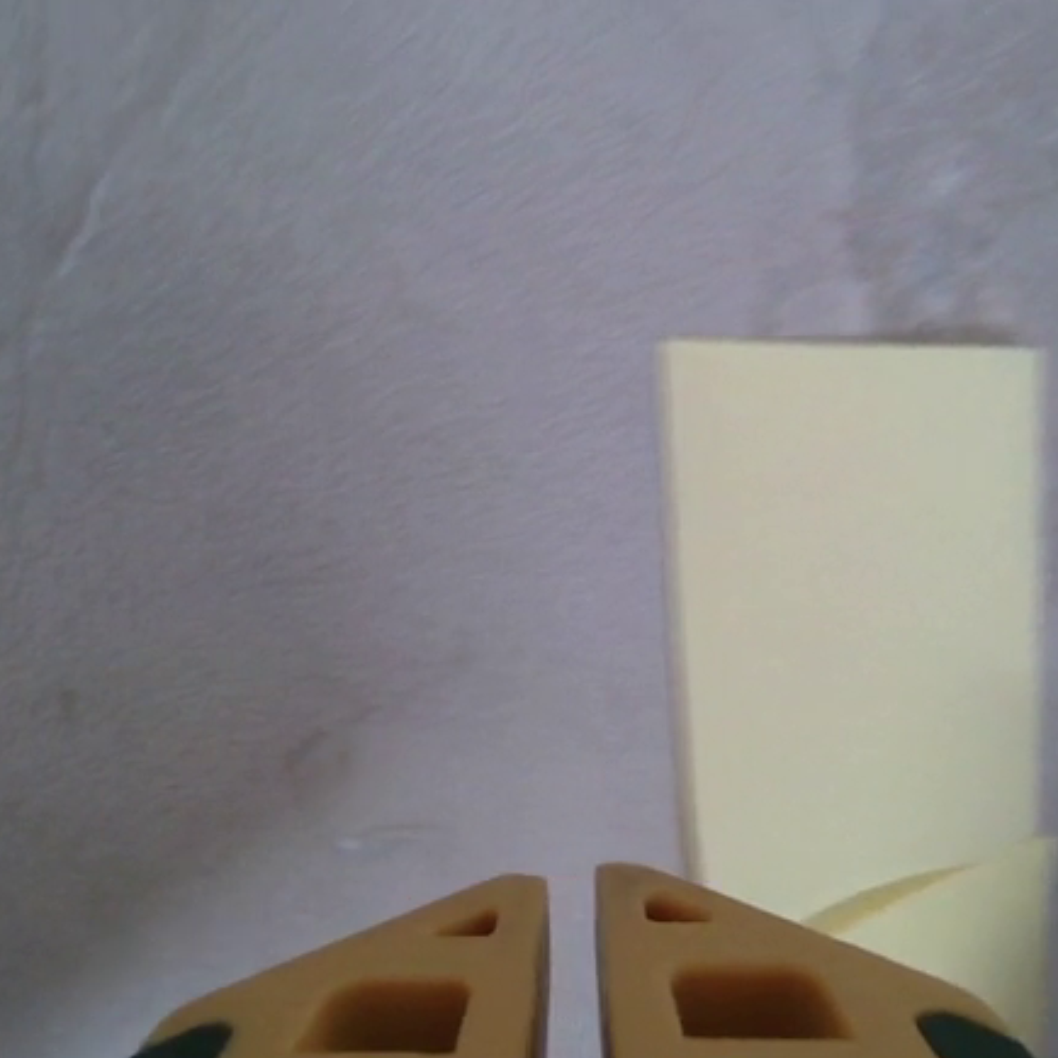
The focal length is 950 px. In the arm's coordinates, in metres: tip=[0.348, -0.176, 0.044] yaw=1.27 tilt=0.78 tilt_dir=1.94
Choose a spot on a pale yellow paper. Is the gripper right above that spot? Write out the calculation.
Pale yellow paper: at (850, 490)
Where the gripper would land: (425, 842)
Offset right in the image ≈ 0.080 m
Offset up in the image ≈ 0.047 m
Image right, in the arm's axes = (cos(yaw), sin(yaw)) = (cos(1.27), sin(1.27)) = (0.296, 0.955)
Image up, in the arm's axes = (-sin(yaw), cos(yaw)) = (-0.955, 0.296)
Move = offset right · image right + offset up · image up = 0.080 · (0.296, 0.955) + 0.047 · (-0.955, 0.296) = (-0.021, 0.090) m
Target = tip + move = (0.348, -0.176) + (-0.021, 0.090) = (0.327, -0.086) m
Distance to move = √((-0.021)² + 0.090²) = 0.092 m
Lined up (within 0.02 m)? 0.092 ≥ 0.02, so no
